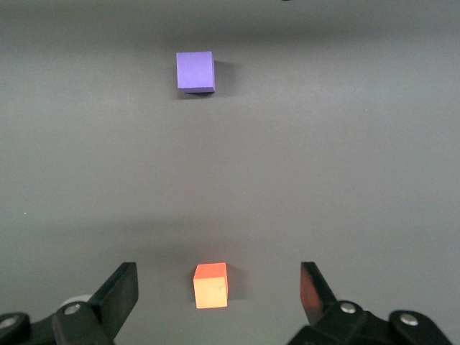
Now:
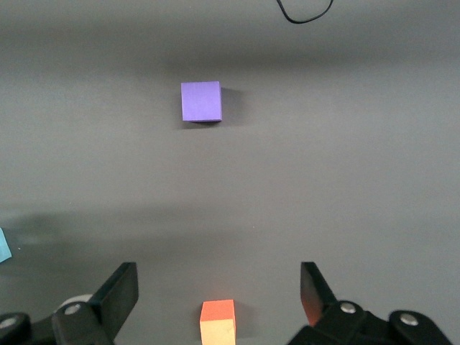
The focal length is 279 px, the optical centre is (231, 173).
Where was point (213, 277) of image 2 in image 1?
[207, 241]
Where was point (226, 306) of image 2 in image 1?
[219, 268]
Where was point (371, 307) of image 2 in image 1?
[356, 271]
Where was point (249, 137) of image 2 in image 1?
[241, 107]
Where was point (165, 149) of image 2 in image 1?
[162, 118]
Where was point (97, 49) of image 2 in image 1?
[98, 24]
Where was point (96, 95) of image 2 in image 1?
[98, 67]
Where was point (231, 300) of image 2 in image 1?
[223, 263]
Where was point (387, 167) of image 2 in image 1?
[370, 136]
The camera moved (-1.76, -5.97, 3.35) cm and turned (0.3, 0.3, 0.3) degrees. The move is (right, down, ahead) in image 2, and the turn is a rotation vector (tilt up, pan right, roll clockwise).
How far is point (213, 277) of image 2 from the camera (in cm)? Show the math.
Match in image 1: (207, 241)
Lens distortion: small
Without the rotation = (207, 241) rotated by (-0.3, -0.3, -0.3) degrees = (206, 243)
Disparity in y = 243 - 277 = -34 px
Pixels from centre = 243 - 173 = 70 px
Depth = (focal length * move down - pixels from centre * move ahead) / disparity = (279 * (-5.97) - 70 * 3.35) / (-34) = (-1665.63 - 234.5) / (-34) = -1900.13 / (-34) = 55.9 cm
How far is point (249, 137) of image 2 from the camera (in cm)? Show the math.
Match in image 1: (241, 107)
Lens distortion: small
Without the rotation = (241, 107) rotated by (-0.3, -0.3, -0.3) degrees = (239, 109)
Disparity in y = 109 - 137 = -28 px
Pixels from centre = 109 - 173 = -64 px
Depth = (focal length * move down - pixels from centre * move ahead) / disparity = (279 * (-5.97) - (-64) * 3.35) / (-28) = (-1665.63 - (-214.4)) / (-28) = -1451.23 / (-28) = 51.8 cm
